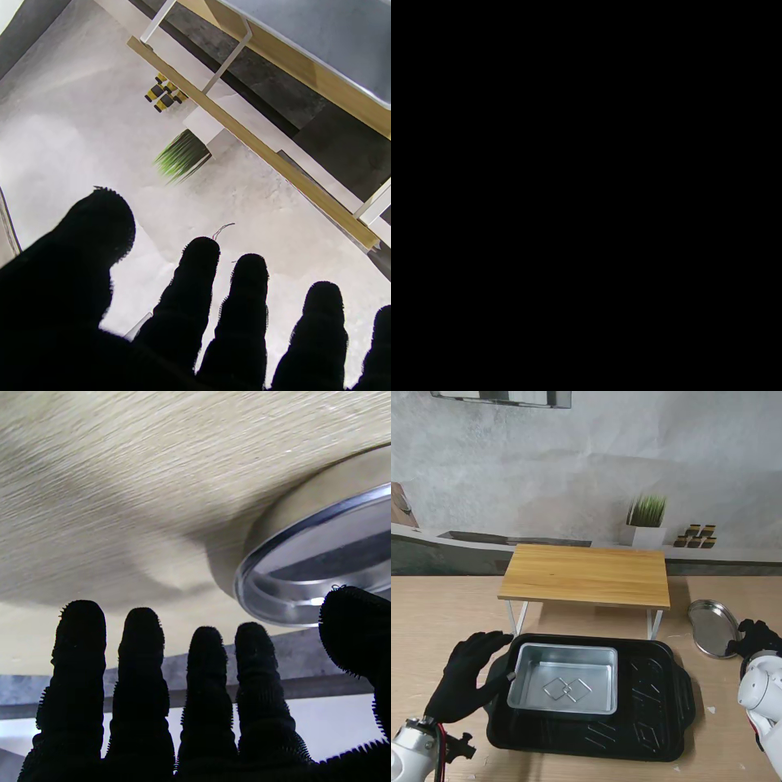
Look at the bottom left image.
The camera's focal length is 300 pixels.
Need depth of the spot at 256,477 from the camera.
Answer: ~10.4 cm
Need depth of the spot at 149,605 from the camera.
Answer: ~22.0 cm
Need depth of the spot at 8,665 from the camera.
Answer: ~36.9 cm
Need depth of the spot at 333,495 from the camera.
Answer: ~9.6 cm
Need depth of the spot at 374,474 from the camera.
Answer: ~9.0 cm
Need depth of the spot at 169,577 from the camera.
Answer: ~17.9 cm
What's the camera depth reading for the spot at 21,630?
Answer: ~24.6 cm
